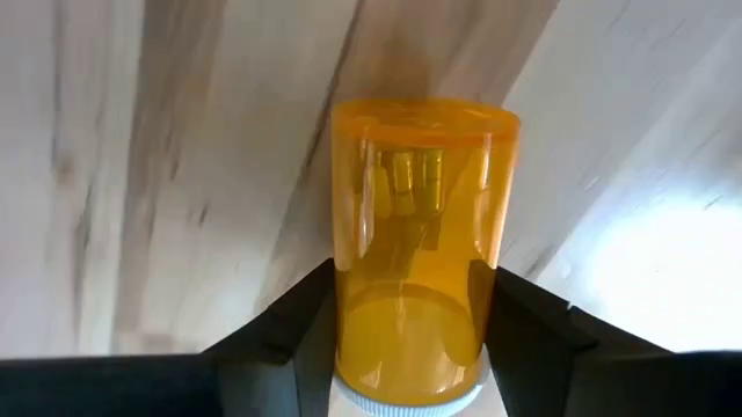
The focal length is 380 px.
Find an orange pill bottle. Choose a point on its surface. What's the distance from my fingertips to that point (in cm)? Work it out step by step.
Where the fingertips would meet: pixel (414, 273), depth ≈ 10.9 cm
Orange pill bottle: pixel (419, 255), depth ≈ 7.8 cm
Forward = object depth - fingertip depth = 7.8 - 10.9 = -3.1 cm
Right of the fingertips ≈ -0.2 cm
Down from the fingertips ≈ -0.9 cm
Distance = √(forward² + right² + down²) = √((-3.1)² + (-0.2)² + (-0.9)²) = 3.2 cm
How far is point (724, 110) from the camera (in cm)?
10.6
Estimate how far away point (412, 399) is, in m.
0.087
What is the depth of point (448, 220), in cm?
7.6
